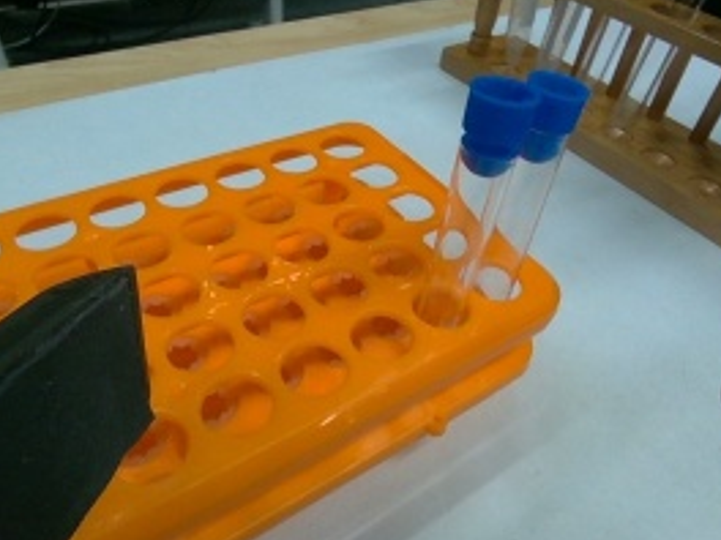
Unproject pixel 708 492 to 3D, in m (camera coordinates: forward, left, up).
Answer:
(0.195, -0.117, -0.075)

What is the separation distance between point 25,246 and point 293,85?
0.221m

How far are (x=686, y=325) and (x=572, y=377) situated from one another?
0.220ft

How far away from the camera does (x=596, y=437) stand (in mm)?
207

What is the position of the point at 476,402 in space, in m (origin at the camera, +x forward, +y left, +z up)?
(0.198, -0.039, -0.044)

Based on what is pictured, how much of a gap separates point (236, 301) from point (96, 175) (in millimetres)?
160

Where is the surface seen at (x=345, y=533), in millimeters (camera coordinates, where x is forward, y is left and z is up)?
(177, 4, -79)

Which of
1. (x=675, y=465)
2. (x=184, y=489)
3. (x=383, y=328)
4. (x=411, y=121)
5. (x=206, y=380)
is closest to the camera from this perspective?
(x=184, y=489)

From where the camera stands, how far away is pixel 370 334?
6.90 inches

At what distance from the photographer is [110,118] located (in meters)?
0.331

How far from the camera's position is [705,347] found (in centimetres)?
24.2

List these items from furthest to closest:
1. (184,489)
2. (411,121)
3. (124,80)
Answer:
(124,80) → (411,121) → (184,489)

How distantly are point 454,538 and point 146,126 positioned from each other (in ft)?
0.864

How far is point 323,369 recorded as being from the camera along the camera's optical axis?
16.6cm

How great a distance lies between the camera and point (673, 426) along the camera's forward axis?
0.698ft

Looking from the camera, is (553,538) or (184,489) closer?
(184,489)

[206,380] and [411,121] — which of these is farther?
[411,121]

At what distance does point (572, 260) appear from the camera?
276 millimetres

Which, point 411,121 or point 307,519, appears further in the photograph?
point 411,121

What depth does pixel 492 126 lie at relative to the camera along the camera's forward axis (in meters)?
0.132

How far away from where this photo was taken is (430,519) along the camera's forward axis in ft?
0.594

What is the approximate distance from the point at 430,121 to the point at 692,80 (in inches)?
8.83

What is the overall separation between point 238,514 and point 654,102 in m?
0.330
